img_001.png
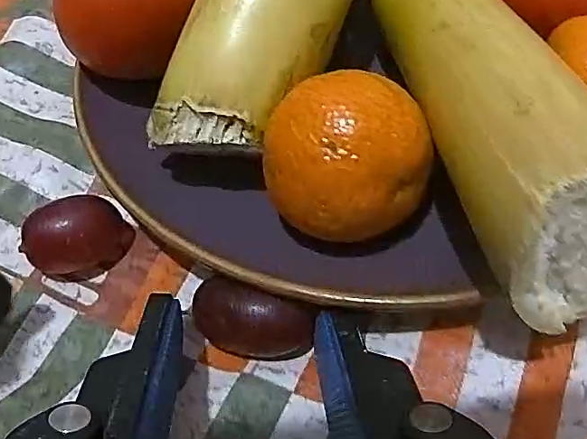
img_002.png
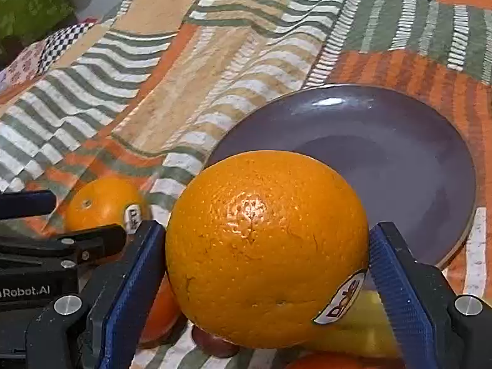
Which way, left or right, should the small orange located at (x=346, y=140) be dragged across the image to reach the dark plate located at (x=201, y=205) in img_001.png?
Left.
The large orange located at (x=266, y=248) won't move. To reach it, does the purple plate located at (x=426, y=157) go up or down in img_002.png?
Down.
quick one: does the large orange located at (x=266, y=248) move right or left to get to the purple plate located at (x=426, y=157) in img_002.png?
Right.
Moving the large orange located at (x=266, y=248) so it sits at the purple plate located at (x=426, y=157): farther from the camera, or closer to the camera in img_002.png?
Farther.
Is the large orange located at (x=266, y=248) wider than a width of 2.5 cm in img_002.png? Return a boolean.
True
